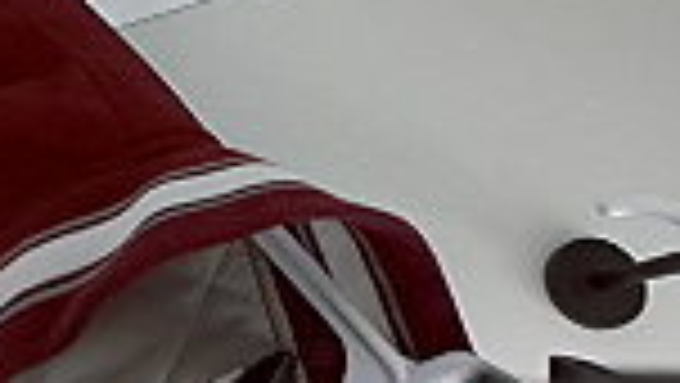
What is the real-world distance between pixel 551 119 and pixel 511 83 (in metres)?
0.033

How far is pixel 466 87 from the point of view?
0.811ft

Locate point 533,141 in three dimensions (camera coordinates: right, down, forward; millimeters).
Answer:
(115, -29, 238)

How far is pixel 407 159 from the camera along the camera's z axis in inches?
9.33

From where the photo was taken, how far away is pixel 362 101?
0.247 metres

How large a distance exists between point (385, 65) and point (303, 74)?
5.1 cm

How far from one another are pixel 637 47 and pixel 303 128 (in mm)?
214

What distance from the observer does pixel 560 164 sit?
9.22 inches

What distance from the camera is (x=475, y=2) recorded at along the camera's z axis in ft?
0.859

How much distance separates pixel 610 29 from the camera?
0.834 ft

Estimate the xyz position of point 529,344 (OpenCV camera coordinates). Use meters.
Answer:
(0.100, 0.081, 0.210)

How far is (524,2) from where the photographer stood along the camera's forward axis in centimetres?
26.1

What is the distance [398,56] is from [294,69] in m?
0.065

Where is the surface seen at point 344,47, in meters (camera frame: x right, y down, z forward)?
(0.003, -0.091, 0.257)

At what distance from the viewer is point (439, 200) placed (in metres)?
0.230

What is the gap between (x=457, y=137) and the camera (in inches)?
9.44

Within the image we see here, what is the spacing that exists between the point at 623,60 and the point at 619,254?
0.407ft

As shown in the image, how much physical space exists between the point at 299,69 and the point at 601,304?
0.216 meters
